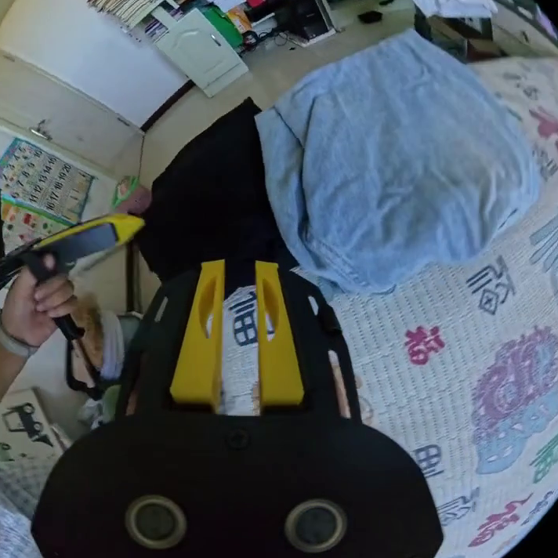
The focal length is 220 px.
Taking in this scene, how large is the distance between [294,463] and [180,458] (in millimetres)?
27

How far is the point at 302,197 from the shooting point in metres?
0.250

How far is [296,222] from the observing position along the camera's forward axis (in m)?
0.250

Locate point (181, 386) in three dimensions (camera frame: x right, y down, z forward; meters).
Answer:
(-0.029, 0.034, 0.058)

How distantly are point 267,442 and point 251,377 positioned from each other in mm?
303

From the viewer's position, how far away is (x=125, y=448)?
3.6 cm

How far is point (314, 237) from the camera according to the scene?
0.773 feet

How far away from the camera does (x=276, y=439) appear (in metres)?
0.047

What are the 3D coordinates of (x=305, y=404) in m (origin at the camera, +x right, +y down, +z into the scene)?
(0.009, 0.038, 0.062)

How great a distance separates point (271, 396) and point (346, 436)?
0.025 metres

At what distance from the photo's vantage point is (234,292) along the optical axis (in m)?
0.371

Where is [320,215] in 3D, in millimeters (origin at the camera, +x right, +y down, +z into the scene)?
(47, -68, 232)

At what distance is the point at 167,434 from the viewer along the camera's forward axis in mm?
42

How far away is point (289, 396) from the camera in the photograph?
62mm

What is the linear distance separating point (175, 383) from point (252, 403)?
0.302 m

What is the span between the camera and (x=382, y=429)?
0.236 m
